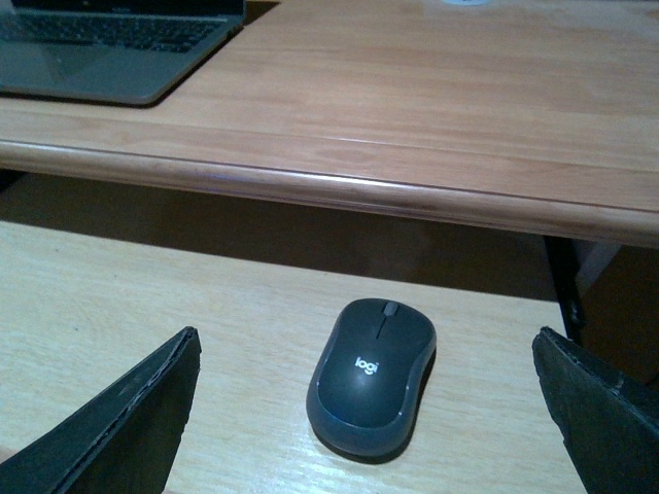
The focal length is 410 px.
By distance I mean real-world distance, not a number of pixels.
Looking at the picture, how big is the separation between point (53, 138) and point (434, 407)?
304mm

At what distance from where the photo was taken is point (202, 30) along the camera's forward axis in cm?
41.9

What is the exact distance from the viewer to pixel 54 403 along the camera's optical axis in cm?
22.8

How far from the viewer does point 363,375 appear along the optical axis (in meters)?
0.204

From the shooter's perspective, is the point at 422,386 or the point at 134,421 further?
the point at 422,386

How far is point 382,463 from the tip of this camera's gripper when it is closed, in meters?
0.134

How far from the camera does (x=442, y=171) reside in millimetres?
248

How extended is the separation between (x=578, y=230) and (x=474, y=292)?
79 millimetres

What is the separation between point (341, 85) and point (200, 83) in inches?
4.69

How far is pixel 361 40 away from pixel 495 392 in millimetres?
359

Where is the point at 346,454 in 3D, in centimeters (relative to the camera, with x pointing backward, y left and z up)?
(-20.7, -0.8, -10.3)

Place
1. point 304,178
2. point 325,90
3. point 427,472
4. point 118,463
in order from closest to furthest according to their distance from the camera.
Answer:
point 118,463 < point 427,472 < point 304,178 < point 325,90

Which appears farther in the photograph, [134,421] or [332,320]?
[332,320]

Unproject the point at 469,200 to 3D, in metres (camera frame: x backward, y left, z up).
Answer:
(-0.236, -0.080, 0.030)

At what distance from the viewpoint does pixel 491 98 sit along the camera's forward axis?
32.1cm

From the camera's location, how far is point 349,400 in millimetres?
198

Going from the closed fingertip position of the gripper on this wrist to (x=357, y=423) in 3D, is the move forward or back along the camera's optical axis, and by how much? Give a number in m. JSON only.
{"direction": "forward", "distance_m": 0.092}

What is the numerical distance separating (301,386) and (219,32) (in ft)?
1.184

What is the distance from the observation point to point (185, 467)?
20.3 centimetres

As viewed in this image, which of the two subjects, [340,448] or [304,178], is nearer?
[340,448]

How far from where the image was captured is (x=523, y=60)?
14.99 inches

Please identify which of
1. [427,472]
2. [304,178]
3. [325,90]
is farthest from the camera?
[325,90]

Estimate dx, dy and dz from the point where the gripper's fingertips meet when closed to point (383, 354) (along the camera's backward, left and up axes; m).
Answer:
(-0.113, -0.020, -0.031)

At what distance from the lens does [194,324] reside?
0.878 ft

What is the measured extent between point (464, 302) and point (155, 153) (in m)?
0.228

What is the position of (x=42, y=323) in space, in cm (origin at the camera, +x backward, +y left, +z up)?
(-26.9, 19.0, -4.8)

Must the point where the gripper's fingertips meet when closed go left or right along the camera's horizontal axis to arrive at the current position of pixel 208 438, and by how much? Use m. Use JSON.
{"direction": "left", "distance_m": 0.071}
